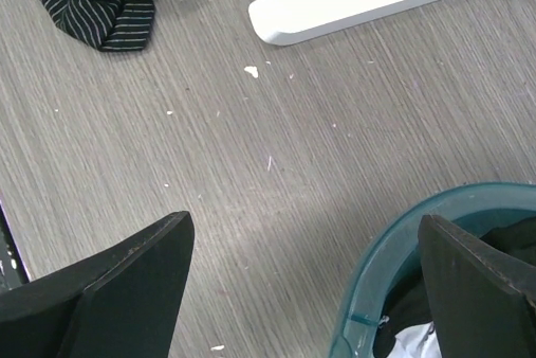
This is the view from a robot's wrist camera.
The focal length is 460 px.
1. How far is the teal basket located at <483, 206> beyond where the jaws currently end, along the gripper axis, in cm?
~4.7 cm
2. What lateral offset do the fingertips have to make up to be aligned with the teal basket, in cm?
8.8 cm right
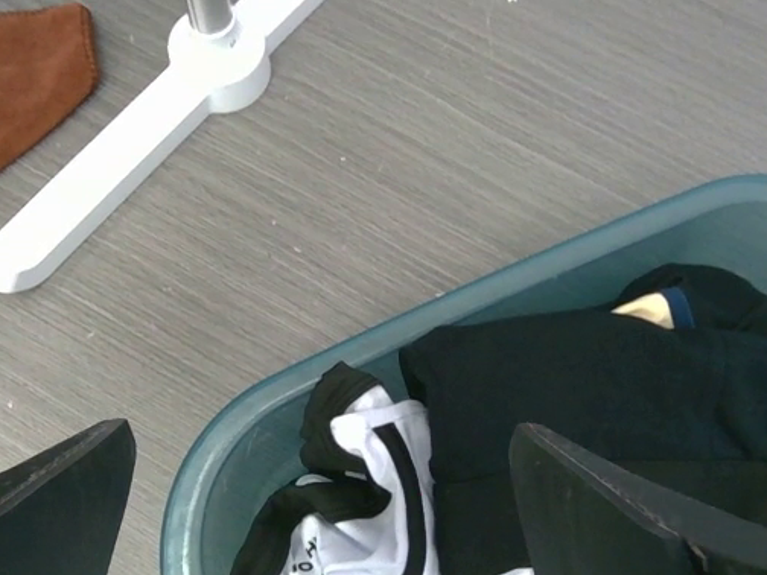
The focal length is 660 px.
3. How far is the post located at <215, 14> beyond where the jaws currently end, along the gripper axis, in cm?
~28.4 cm
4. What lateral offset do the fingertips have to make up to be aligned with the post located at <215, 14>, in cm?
5.7 cm left
